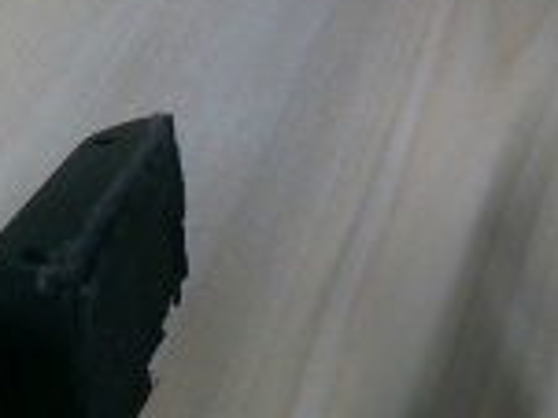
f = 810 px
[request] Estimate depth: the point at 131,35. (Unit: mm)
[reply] roughly 166 mm
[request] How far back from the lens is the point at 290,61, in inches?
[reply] roughly 6.4 in
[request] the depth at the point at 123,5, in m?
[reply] roughly 0.169 m
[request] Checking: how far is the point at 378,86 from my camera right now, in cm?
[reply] roughly 15.8 cm
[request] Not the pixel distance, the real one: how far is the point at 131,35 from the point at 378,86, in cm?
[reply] roughly 5.2 cm
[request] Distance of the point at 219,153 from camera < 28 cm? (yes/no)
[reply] yes
